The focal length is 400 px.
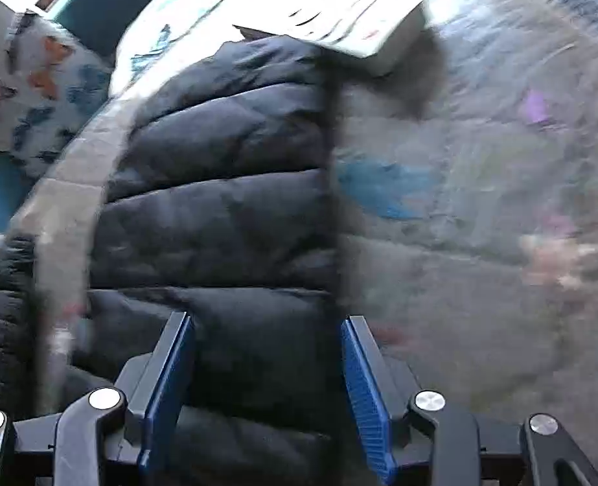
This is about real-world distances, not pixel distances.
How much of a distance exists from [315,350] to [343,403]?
0.02 meters

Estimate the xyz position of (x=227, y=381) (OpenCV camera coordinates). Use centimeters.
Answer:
(-2.1, 4.2, 11.6)

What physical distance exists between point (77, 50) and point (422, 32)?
1453 millimetres

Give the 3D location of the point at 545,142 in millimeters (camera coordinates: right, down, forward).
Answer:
(84, -32, 114)

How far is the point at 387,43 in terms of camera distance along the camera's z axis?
15.2cm

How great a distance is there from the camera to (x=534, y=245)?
106 mm

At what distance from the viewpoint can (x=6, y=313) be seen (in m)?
0.21

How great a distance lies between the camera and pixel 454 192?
0.13 meters

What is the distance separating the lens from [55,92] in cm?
123.7

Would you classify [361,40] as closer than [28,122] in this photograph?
Yes

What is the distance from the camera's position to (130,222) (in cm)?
15.2

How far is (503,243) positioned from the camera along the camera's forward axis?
4.42 inches

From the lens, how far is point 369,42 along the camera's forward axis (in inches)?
6.02

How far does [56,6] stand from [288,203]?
66.26 inches

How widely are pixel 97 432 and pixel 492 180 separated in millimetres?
130

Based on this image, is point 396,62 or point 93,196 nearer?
point 396,62

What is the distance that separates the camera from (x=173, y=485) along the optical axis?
0.11 meters

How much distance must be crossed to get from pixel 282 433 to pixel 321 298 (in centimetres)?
4.1

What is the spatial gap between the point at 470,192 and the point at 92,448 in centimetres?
12.6

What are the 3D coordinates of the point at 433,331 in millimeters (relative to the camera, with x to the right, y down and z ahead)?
(41, 27, 115)

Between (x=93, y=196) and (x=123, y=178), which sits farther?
(x=93, y=196)

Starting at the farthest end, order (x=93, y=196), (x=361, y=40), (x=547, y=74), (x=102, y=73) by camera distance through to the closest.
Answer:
(x=102, y=73)
(x=93, y=196)
(x=361, y=40)
(x=547, y=74)

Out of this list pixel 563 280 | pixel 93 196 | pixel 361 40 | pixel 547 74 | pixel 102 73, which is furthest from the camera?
pixel 102 73
